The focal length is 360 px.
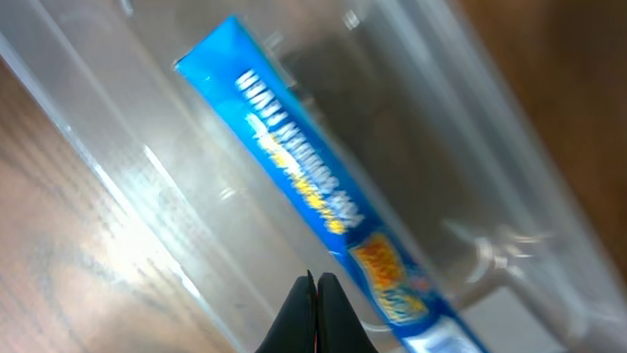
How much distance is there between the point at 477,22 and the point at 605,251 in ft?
0.548

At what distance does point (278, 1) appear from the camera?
208mm

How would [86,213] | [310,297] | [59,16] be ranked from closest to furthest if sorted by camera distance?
1. [310,297]
2. [59,16]
3. [86,213]

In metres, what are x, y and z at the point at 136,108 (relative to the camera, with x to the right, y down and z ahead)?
(-0.110, -0.042, 0.224)

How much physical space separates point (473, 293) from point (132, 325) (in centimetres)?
23.4

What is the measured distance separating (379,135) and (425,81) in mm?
41

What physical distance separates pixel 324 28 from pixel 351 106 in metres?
0.048

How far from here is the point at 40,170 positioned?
0.234 m

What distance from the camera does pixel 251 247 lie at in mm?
238

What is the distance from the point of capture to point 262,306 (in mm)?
246

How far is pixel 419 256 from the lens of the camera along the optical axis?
23.4 centimetres

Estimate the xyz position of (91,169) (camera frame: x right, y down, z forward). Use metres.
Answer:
(-0.143, -0.004, 0.232)

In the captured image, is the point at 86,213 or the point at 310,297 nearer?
the point at 310,297

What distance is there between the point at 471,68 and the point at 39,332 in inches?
13.41

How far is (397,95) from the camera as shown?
0.707 ft

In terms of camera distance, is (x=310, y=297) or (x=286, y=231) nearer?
(x=310, y=297)

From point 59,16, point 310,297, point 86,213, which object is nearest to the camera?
point 310,297

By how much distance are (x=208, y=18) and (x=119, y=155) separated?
10.2 centimetres

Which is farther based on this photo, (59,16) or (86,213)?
(86,213)

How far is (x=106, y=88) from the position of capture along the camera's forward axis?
0.222m

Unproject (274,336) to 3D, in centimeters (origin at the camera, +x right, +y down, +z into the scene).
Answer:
(-0.7, 2.8, 6.3)

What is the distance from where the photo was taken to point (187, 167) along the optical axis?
229mm

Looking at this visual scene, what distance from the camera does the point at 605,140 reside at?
8.49 inches
